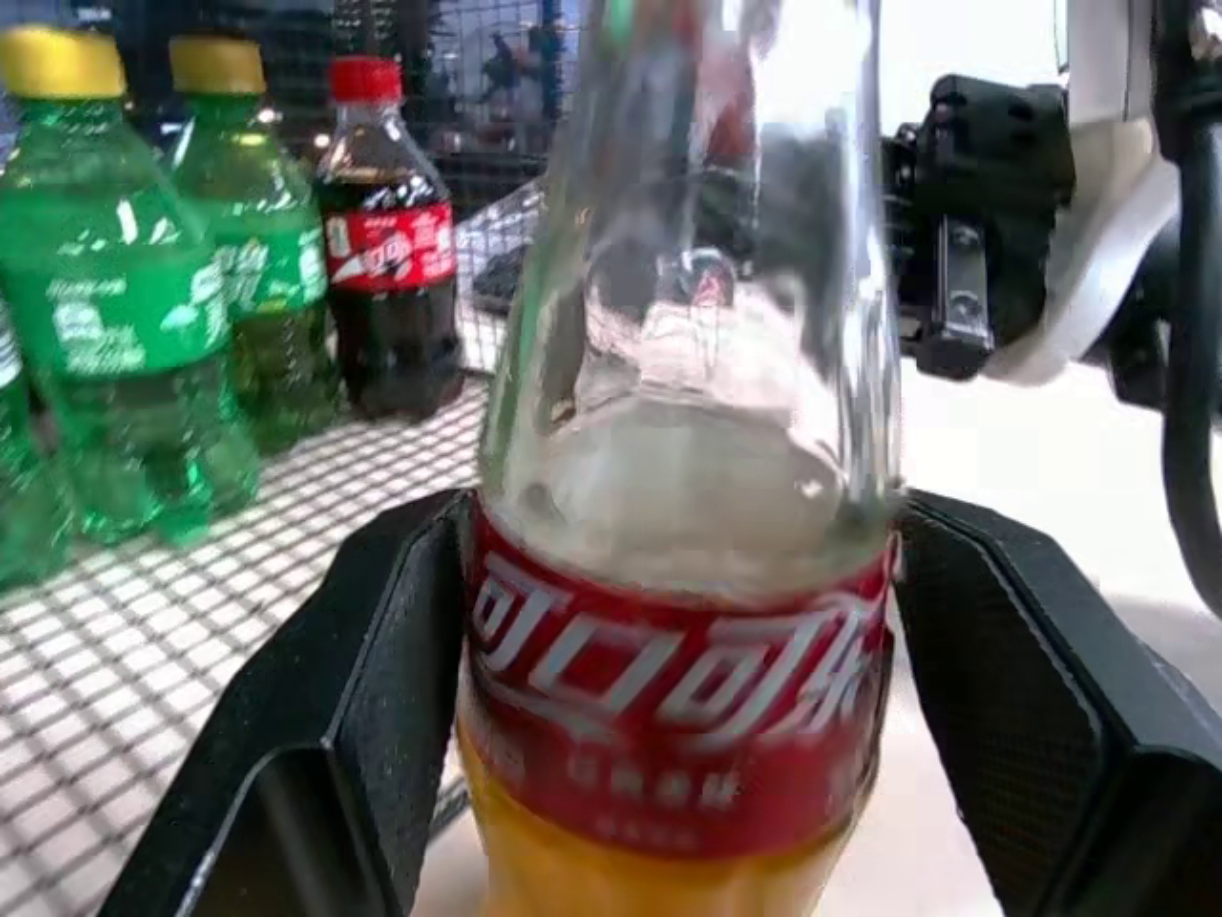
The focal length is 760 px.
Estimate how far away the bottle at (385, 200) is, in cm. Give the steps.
True span ≈ 15.6 cm
Edge pixels: (372, 58), (405, 416)
Span in the image = sqrt((405 - 372)^2 + (416 - 58)^2) = 360 px
Depth = focal length * true span / span in the image = 760 * 15.6 / 360 = 32.9 cm
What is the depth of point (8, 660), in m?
0.214
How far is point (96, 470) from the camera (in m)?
0.250
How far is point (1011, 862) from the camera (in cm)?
7.0
